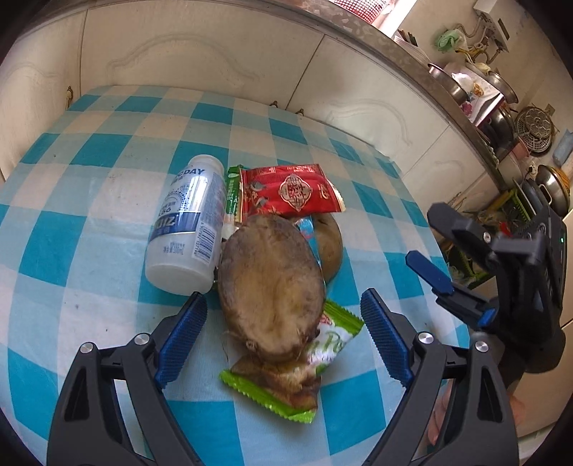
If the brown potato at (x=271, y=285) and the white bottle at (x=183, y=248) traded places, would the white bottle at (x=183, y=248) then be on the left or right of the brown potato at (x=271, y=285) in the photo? Right
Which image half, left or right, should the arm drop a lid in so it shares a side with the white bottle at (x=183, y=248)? Left
